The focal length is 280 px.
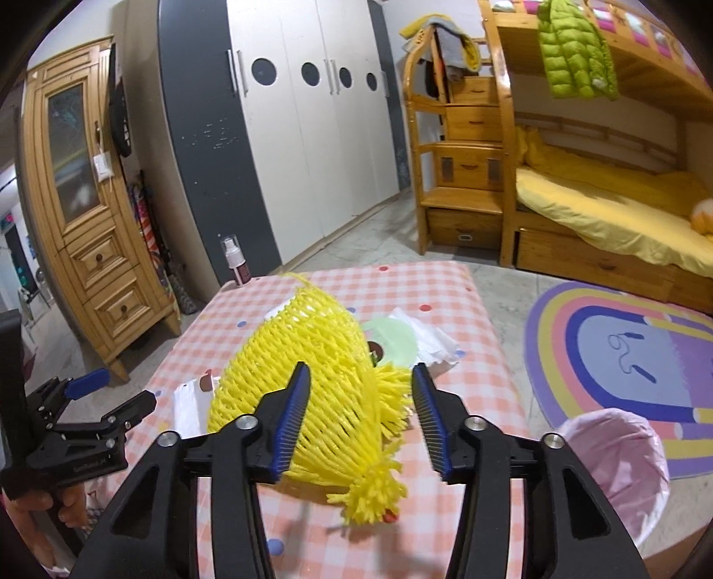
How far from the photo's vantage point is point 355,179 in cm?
181.5

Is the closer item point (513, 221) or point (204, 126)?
point (204, 126)

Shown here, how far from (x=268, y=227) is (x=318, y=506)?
131.1 cm

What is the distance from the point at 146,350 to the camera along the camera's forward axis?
3.534 ft

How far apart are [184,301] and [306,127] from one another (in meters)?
1.174

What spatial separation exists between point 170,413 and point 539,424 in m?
0.772

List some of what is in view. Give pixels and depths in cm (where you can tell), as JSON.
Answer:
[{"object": "striped rug", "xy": [624, 347]}, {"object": "pale marbled floor", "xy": [370, 232], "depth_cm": 180.7}, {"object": "yellow foam fruit net", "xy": [316, 379]}, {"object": "wooden cabinet", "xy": [84, 214]}, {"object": "green jacket", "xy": [574, 49]}, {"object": "wooden bunk bed", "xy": [601, 196]}]

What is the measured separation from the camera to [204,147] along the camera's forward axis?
86.5 cm

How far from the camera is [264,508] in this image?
0.161 m

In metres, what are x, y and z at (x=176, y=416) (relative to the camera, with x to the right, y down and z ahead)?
(-0.206, 0.127, 0.239)

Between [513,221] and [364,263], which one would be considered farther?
[364,263]

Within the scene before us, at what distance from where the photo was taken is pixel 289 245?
1442mm

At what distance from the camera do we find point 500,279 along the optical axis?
1114 mm

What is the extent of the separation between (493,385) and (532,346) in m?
0.692

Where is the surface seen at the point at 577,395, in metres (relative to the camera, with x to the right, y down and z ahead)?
(0.624, 0.266, 0.573)

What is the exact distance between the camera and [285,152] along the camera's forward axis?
4.091 feet

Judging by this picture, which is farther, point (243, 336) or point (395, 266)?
point (395, 266)

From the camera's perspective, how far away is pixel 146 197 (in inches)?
41.01
